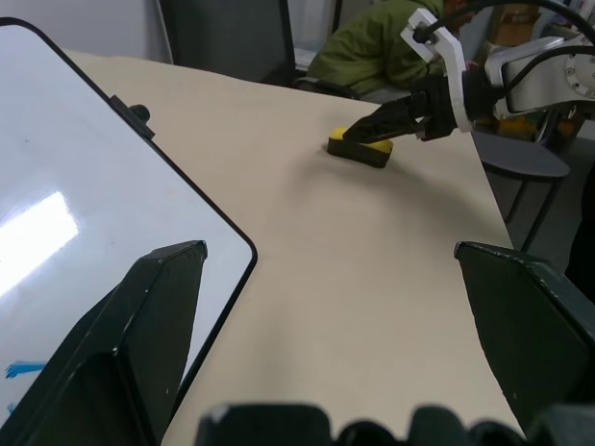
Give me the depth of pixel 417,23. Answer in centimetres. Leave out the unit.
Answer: 32.0
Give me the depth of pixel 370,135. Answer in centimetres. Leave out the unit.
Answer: 39.5
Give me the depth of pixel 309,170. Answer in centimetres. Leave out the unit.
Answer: 38.1
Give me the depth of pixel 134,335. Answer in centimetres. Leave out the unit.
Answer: 6.2
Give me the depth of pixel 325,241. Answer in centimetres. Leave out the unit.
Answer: 28.9
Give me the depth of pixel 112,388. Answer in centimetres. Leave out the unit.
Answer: 6.1
